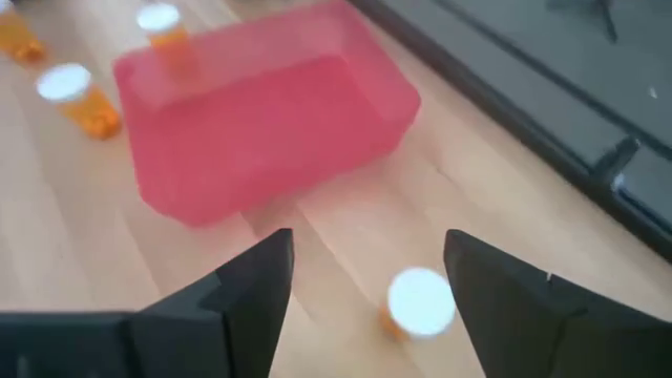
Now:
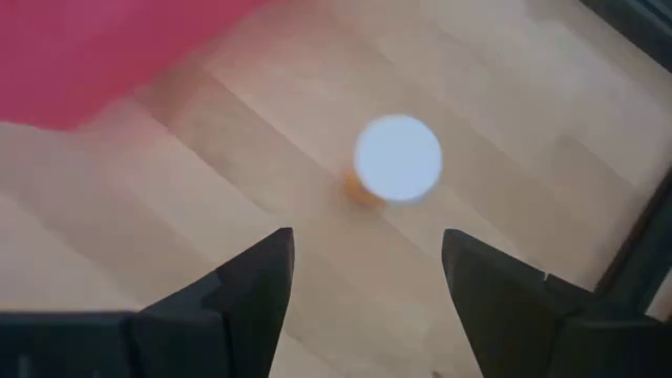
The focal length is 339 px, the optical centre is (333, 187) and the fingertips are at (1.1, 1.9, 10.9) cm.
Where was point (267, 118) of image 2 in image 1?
[332, 249]
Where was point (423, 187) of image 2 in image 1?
[441, 322]
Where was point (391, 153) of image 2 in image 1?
[414, 295]
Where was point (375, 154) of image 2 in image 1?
[403, 294]
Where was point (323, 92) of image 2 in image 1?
[377, 239]
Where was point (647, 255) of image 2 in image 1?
out of view
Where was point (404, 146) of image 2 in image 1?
[425, 292]
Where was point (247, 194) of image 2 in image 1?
[305, 307]
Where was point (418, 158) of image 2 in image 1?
[435, 302]
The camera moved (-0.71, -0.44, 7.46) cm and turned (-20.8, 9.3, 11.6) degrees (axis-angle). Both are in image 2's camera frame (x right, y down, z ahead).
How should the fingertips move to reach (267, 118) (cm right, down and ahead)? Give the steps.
Same point in image 1: (332, 249)
Lens distortion: small
Without the rotation = (332, 249) rotated by (20.8, -9.3, -11.6) degrees = (276, 130)
Parallax in y = 130 − 118 = 12 px
Pixels from centre = 130 − 187 = -57 px
Depth = (focal length × move down − pixels from centre × move ahead) / parallax = (339 × (-0.44) − (-57) × 7.46) / 12 = (-149.16 − (-425.22)) / 12 = 276.06 / 12 = 23.0 cm
Right of the camera = (x − centre x) × depth / focal length = (267 − 333) × 23.0 / 339 = -4.5 cm
Down from the camera = (y − centre y) × depth / focal length = (118 − 187) × 23.0 / 339 = -4.7 cm
From the fingertips = (right, down, depth) − fingertips = (-4.5, -4.7, 23.0) − (1.1, 1.9, 10.9) = (-5.6, -6.6, 12.1) cm
Between the fingers? no
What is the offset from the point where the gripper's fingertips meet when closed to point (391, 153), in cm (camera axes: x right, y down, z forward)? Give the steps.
Same point in image 1: (414, 295)
Lens distortion: small
Without the rotation = (414, 295) rotated by (20.8, -9.3, -11.6) degrees = (362, 156)
Parallax in x = 362 − 391 = -29 px
Pixels from centre = 362 − 333 = 29 px
Depth = (focal length × move right − pixels from centre × move ahead) / parallax = (339 × (-0.71) − 29 × 7.46) / (-29) = (-240.69 − 216.34) / (-29) = -457.03 / (-29) = 15.8 cm
Right of the camera = (x − centre x) × depth / focal length = (391 − 333) × 15.8 / 339 = 2.7 cm
Down from the camera = (y − centre y) × depth / focal length = (153 − 187) × 15.8 / 339 = -1.6 cm
From the fingertips = (right, down, depth) − fingertips = (2.7, -1.6, 15.8) − (1.1, 1.9, 10.9) = (1.6, -3.5, 4.9) cm
Between the fingers? no
